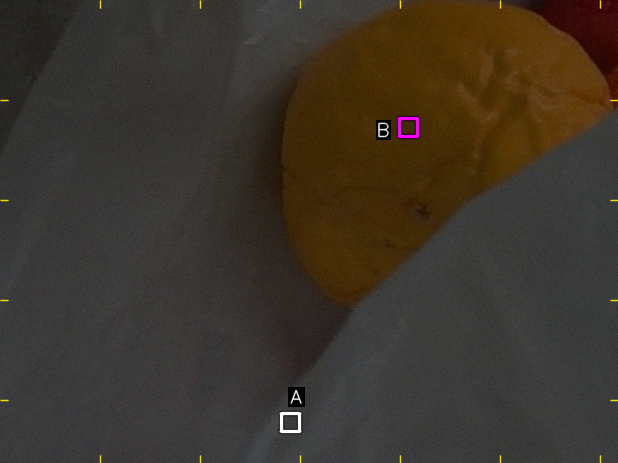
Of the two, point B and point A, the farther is point A.
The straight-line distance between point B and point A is 8 cm.
